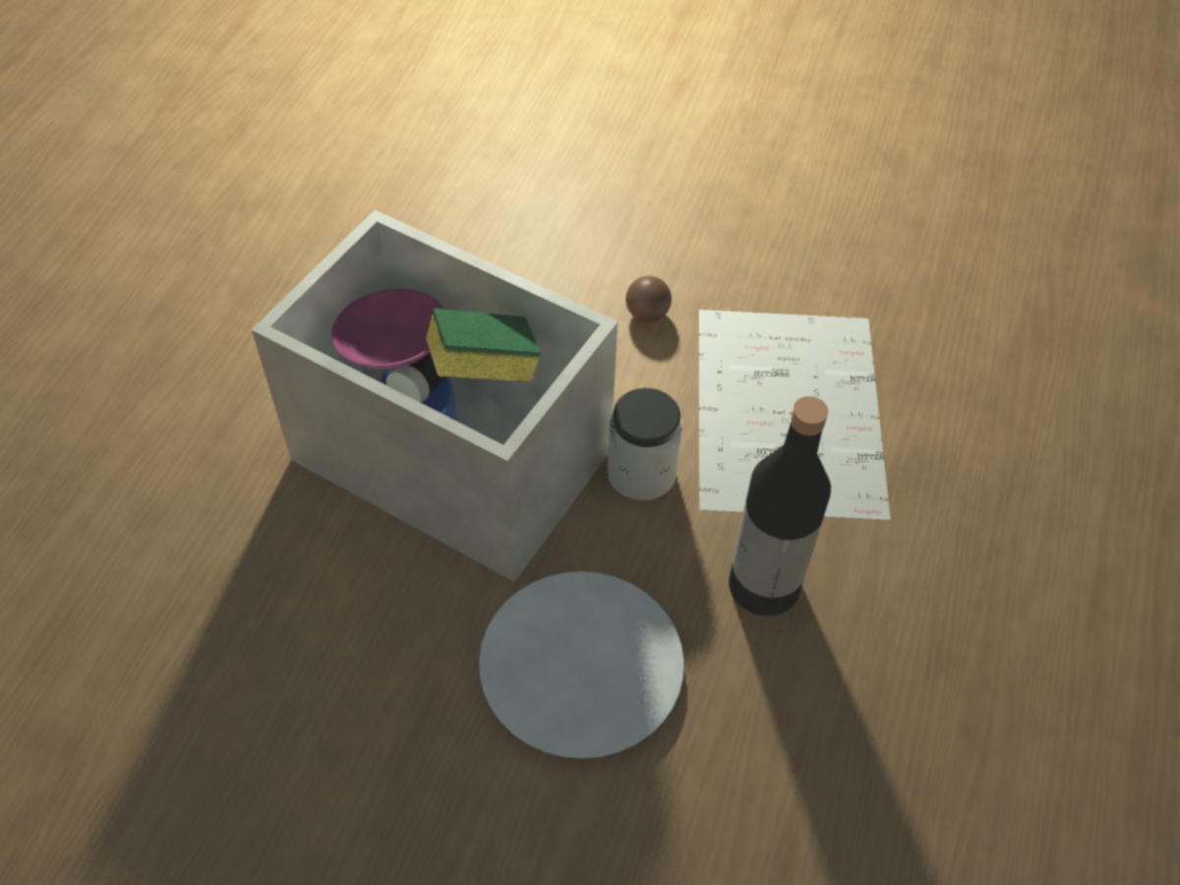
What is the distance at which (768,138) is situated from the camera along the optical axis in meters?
1.73

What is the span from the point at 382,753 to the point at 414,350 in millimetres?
408

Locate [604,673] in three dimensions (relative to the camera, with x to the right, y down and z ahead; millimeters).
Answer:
(14, 231, 1233)

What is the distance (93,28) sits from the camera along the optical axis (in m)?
1.85

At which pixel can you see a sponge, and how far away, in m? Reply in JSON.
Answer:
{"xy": [482, 345], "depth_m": 1.205}

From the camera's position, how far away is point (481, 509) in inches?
48.02

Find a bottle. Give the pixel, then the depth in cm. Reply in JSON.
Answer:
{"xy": [782, 516], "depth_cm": 113.0}

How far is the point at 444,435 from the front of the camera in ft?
3.77

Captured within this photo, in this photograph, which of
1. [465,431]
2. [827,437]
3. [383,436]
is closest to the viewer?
[465,431]

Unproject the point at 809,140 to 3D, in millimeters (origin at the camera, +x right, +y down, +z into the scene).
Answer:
(308, -424, 1726)

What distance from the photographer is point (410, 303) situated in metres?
1.32

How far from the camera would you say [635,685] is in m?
1.23

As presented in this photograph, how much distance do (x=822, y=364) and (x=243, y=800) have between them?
0.81 m

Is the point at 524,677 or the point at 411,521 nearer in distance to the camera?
the point at 524,677

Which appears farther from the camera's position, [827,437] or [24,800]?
[827,437]

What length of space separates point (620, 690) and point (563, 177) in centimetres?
75.7

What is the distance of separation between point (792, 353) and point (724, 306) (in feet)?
0.36

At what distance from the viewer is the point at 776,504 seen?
1127mm

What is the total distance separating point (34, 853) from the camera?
1.12 metres
